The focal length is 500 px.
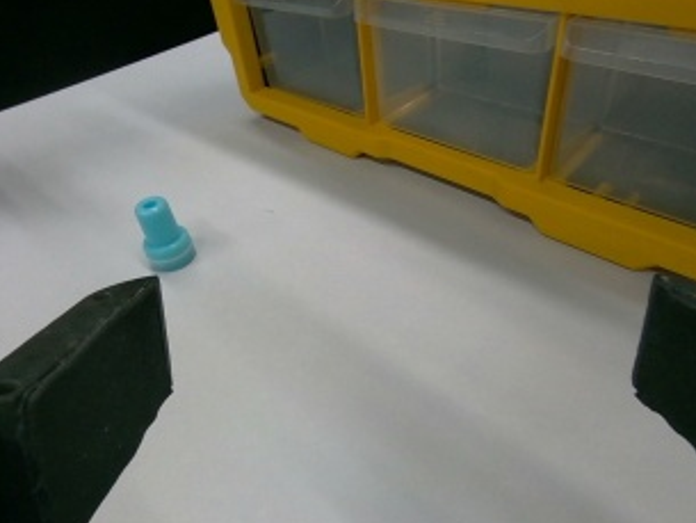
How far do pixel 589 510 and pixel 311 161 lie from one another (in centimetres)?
26.4

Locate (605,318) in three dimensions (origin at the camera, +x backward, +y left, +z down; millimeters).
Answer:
(-214, -113, 25)

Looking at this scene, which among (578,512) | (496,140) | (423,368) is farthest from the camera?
(496,140)

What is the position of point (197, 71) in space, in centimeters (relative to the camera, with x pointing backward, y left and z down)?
(-51.4, 15.6, -19.6)

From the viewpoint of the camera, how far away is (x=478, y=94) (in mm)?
258

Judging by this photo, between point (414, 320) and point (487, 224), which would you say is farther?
point (487, 224)

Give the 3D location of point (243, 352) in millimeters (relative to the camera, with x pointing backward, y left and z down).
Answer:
(-224, 47, 41)

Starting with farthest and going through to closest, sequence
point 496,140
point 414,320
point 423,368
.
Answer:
point 496,140, point 414,320, point 423,368

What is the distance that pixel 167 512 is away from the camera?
17.3 cm

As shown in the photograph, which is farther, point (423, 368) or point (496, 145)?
point (496, 145)

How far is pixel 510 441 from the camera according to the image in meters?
0.178

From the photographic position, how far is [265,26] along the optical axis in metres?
0.354

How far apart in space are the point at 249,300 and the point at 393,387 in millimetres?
89

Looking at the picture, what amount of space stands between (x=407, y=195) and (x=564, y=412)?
0.160m

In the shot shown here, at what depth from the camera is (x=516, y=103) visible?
0.802ft

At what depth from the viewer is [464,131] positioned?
277 millimetres

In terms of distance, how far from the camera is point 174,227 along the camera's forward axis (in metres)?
0.267

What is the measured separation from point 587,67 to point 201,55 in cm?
45.5

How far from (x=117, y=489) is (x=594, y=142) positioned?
24.7 cm

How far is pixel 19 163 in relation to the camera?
0.400 metres

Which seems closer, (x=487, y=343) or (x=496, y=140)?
(x=487, y=343)

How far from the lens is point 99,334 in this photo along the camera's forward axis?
0.210 ft

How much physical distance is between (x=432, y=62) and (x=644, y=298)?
160mm
